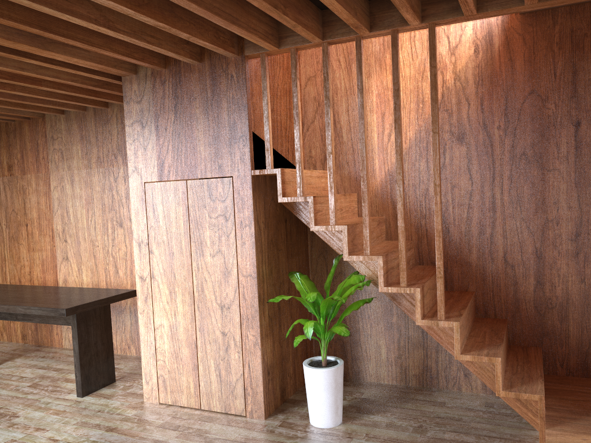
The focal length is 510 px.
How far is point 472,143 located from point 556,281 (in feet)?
3.41

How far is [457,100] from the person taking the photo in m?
3.44

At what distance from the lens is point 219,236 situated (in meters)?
3.31

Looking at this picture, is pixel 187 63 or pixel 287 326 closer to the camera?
pixel 187 63

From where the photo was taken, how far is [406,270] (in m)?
2.86

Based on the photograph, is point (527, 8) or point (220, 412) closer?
point (527, 8)

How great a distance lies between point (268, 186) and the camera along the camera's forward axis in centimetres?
337

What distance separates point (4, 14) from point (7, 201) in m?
3.50

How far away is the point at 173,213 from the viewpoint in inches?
135

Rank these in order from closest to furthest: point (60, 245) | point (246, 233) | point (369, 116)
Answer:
point (246, 233) → point (369, 116) → point (60, 245)

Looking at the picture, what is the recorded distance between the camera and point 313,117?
12.7 feet

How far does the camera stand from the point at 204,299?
339 cm

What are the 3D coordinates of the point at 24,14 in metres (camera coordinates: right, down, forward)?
(-1.33, -1.00, 2.44)

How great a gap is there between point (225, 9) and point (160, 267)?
1792mm

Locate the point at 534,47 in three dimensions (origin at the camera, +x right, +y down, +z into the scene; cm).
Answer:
(146, -112, 323)

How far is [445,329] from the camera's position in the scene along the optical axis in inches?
122

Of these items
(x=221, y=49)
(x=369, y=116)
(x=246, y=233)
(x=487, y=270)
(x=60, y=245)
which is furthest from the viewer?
(x=60, y=245)

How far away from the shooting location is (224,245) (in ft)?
10.8

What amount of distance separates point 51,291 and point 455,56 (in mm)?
3654

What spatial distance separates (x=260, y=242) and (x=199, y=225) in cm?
43

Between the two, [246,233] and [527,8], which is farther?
[246,233]

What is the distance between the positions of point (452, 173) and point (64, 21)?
2.50 metres

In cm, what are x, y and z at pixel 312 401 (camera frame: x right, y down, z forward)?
(5, 108, 312)
